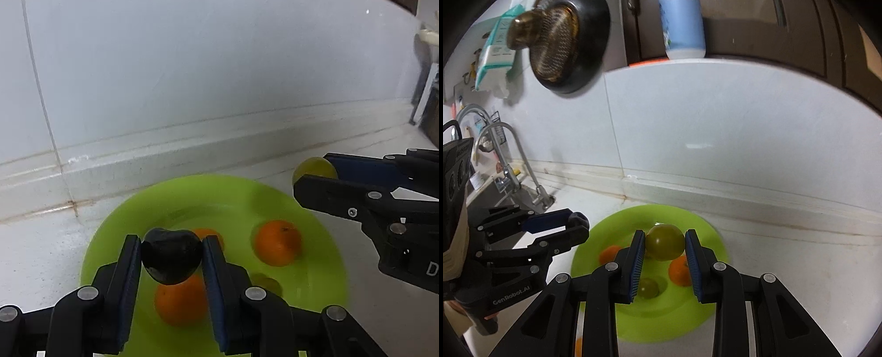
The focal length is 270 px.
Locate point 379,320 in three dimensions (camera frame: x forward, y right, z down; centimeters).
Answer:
(19.1, 15.3, 12.6)

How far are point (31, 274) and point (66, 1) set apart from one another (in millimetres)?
232

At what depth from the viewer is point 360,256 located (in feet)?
0.80

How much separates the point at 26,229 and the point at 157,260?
203 millimetres

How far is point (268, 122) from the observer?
0.33m

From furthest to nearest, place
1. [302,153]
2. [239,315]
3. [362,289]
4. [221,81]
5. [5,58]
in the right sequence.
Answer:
[302,153] > [221,81] > [362,289] > [5,58] > [239,315]

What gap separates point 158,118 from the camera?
25.7 cm

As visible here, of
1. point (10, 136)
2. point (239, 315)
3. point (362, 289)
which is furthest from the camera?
point (362, 289)

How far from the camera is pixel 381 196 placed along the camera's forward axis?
0.338 feet

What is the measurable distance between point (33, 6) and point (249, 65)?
21.2cm

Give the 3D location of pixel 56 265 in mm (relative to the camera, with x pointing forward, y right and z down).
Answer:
(198, -140, 79)

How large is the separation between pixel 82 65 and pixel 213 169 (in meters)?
0.18

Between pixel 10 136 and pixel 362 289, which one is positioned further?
pixel 362 289

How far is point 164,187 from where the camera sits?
0.26 metres

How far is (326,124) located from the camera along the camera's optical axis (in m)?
0.37

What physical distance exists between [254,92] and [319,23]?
0.12 metres

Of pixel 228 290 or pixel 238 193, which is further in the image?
pixel 238 193

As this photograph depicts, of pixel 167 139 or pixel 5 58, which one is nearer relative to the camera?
pixel 5 58

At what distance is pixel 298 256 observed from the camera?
22.8 cm

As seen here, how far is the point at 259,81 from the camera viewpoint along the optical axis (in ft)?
0.94

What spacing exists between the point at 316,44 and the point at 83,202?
1.069ft

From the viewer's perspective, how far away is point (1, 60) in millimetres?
146

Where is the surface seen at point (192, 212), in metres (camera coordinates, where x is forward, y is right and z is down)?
(0.256, -0.025, 0.033)
